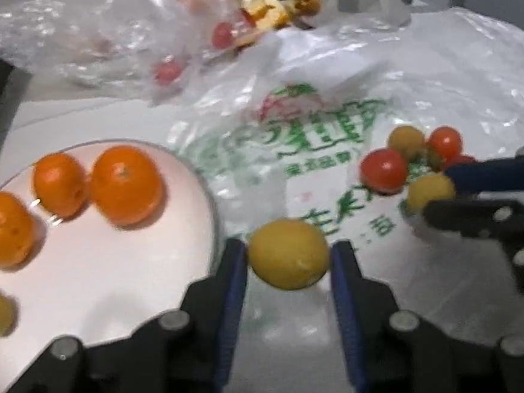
- After rotating this photo by 360 degrees, is the tomato @ (383, 169) to the right or left of the yellow-green round fruit @ (286, 250)?
= right
- If the tomato @ (383, 169) were moved halfway toward the yellow-green round fruit @ (286, 250), would it then be right of the yellow-green round fruit @ (286, 250) in the camera's view?
= yes
- Would the tomato @ (383, 169) lead if the yellow-green round fruit @ (286, 250) and the tomato @ (383, 169) got reeled in toward the camera together?
= no
